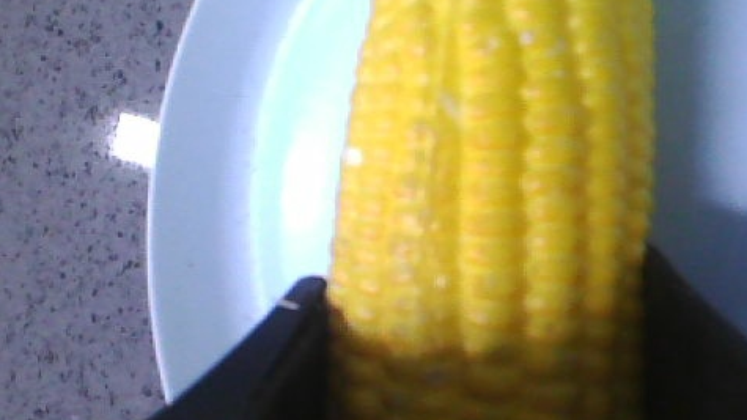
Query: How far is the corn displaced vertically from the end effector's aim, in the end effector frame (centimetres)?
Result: up 3.0
